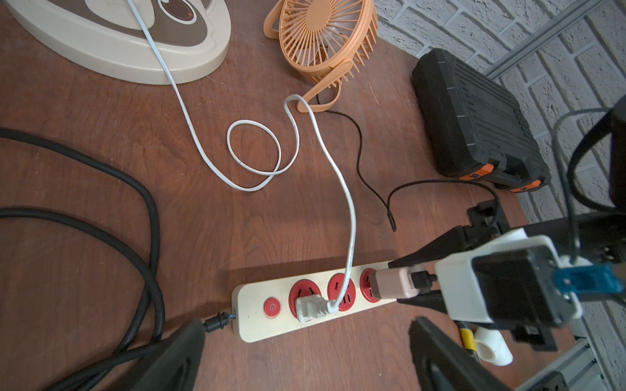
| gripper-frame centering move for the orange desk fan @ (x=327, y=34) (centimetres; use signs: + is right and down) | 2, -14 |
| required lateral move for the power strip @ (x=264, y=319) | left |
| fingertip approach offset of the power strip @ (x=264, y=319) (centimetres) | 7 |
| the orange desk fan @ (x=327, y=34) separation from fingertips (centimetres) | 31 |
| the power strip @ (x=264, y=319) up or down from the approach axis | down |
